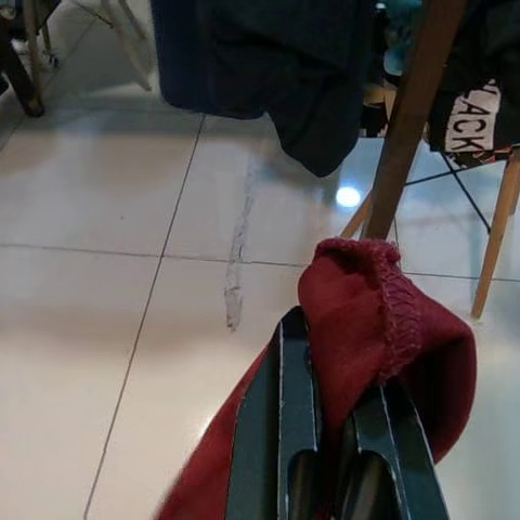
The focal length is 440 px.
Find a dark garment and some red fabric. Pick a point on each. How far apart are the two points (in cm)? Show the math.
Dark garment: pixel (289, 60), depth ≈ 45.0 cm
Red fabric: pixel (378, 329), depth ≈ 7.1 cm
Offset across the image ≈ 21.3 cm
Depth offset = 45.0 - 7.1 = 37.9 cm
Distance = √(offset across the image² + depth offset²) = √(21.3² + 37.9²) = 43.5 cm
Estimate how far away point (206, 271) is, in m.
1.006
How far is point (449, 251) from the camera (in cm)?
105.2
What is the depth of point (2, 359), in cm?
86.9
